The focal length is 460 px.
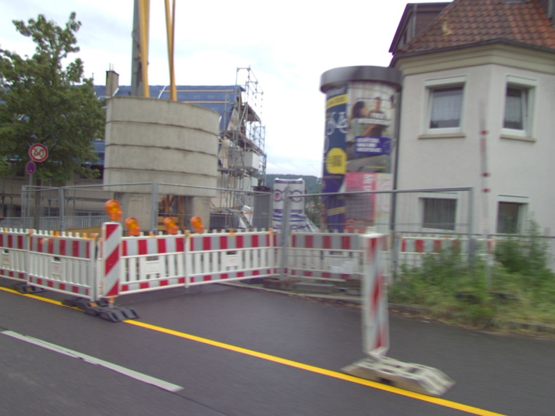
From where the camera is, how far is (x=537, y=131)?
501 inches

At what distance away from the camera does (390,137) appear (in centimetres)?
904

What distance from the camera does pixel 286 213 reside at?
1713cm

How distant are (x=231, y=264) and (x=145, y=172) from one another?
371cm

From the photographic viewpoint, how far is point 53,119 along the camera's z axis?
16.2 m

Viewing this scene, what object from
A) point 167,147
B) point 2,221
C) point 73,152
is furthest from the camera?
point 73,152

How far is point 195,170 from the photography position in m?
12.2

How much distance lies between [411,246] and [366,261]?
219 inches

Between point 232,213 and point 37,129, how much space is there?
10.3 metres

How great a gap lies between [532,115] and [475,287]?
7931mm

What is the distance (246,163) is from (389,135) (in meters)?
19.9

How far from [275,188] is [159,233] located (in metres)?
9.67

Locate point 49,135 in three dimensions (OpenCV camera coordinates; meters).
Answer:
(-8.98, -2.75, 17.17)

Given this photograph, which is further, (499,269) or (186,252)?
(186,252)

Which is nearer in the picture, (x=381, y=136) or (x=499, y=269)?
(x=499, y=269)

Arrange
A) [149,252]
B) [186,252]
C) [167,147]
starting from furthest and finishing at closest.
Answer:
[167,147]
[186,252]
[149,252]

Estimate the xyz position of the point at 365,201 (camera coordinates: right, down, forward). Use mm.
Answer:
(4359, -314, 23719)

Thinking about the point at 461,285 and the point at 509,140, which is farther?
the point at 509,140

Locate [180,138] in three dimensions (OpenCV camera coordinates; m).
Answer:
(-2.54, -1.77, 11.74)

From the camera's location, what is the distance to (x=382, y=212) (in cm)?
888

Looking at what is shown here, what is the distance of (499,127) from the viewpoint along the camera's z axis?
1217 centimetres

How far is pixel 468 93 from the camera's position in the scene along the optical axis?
40.5 feet

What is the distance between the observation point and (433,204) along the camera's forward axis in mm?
13199
